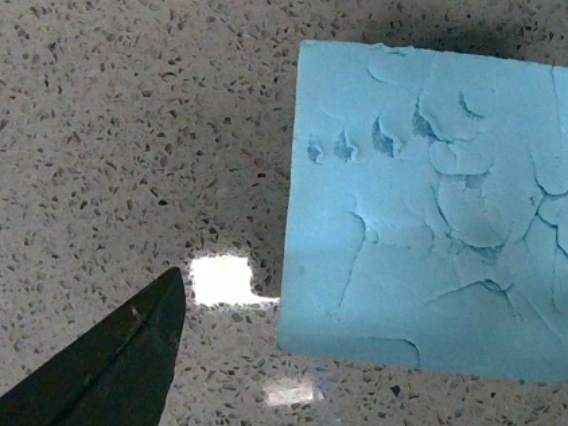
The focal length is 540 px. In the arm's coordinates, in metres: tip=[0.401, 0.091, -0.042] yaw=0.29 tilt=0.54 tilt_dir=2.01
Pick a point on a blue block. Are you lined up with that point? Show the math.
Blue block: at (446, 168)
Spot straight below the gripper: (394, 282)
Gap right in the picture: about 0.008 m
Gap up in the picture: about 0.021 m
Picture right, in the arm's axes = (cos(yaw), sin(yaw)) = (cos(0.29), sin(0.29)) = (0.958, 0.286)
Picture up, in the arm's axes = (-sin(yaw), cos(yaw)) = (-0.286, 0.958)
Move = gap right * picture right + gap up * picture up = 0.008 * (0.958, 0.286) + 0.021 * (-0.286, 0.958) = (0.002, 0.022) m
Target = tip + move = (0.401, 0.091) + (0.002, 0.022) = (0.403, 0.113) m
Distance to move = sqrt(0.002^2 + 0.022^2) = 0.022 m
Lined up (within 0.02 m)? 0.022 >= 0.02, so no
